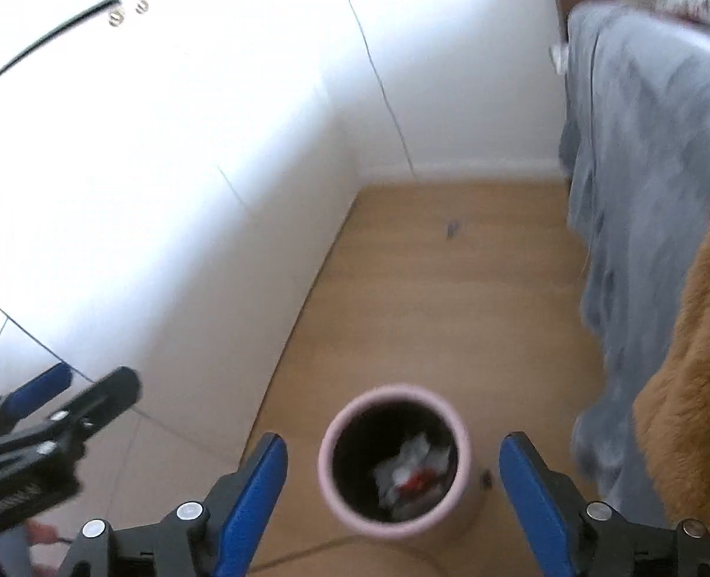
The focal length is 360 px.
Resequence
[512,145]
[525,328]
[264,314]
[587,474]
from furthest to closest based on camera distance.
1. [512,145]
2. [264,314]
3. [525,328]
4. [587,474]

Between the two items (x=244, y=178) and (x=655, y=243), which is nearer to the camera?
(x=655, y=243)

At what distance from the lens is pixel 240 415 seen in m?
0.678

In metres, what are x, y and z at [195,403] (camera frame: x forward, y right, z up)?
(0.579, -0.290, -0.194)

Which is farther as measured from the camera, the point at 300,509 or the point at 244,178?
the point at 244,178

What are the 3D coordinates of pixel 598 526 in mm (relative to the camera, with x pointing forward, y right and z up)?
(51, 51, -49)

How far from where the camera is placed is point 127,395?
5.30 inches

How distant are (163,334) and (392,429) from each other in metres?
0.391

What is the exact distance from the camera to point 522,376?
0.567 meters

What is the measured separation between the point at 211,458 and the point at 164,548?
64.9 centimetres

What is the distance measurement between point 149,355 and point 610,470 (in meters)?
0.622

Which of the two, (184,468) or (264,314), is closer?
(184,468)

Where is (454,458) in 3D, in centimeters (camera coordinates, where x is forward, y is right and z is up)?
(36.8, 11.2, -19.3)

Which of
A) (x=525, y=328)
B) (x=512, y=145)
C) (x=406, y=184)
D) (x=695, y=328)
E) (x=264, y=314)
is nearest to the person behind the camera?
(x=695, y=328)

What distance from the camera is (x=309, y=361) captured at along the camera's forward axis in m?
0.760

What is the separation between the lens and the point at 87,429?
4.24 inches

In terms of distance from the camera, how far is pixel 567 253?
0.702 metres

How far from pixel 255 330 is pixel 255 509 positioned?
2.224ft

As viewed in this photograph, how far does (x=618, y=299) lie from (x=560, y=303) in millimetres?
351

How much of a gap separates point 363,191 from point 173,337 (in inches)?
30.45

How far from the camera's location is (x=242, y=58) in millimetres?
634

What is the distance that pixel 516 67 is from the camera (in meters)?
0.683

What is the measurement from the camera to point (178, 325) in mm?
556
